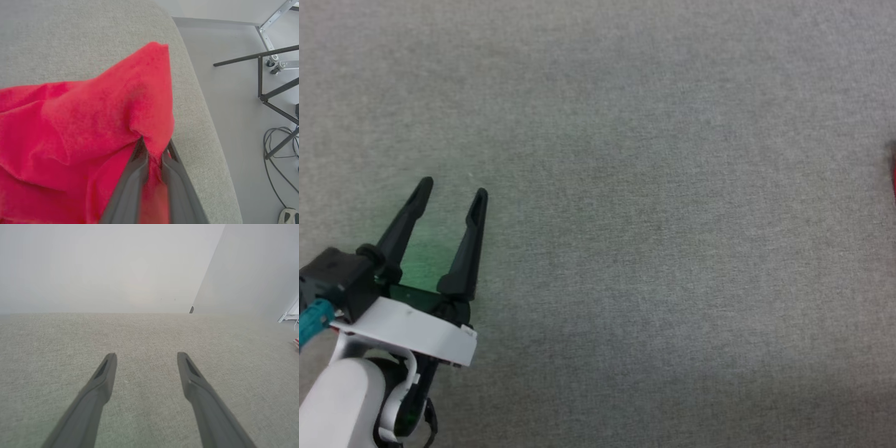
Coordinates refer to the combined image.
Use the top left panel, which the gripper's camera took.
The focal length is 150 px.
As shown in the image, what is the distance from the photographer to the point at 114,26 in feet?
0.82

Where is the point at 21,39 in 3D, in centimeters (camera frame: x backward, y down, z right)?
(-19.9, -9.5, -16.9)

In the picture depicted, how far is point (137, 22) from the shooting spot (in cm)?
26.6

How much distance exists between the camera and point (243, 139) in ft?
2.34

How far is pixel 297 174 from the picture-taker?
75.2 cm

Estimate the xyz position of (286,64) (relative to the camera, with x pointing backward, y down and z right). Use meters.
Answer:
(-0.897, -0.293, 0.845)

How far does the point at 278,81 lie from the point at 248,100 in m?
0.30

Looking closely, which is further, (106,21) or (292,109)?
(292,109)

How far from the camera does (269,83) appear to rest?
34.17 inches

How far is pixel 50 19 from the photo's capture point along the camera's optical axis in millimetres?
224

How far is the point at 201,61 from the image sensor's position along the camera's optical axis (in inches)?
30.90

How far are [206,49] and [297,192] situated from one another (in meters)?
0.85

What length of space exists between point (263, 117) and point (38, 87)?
966 mm

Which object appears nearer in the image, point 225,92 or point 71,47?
point 71,47

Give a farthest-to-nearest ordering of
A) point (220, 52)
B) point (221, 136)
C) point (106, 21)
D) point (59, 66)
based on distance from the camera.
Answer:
point (220, 52) → point (221, 136) → point (106, 21) → point (59, 66)

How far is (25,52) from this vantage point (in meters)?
0.19

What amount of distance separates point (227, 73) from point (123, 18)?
72.9cm

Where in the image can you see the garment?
(63, 124)
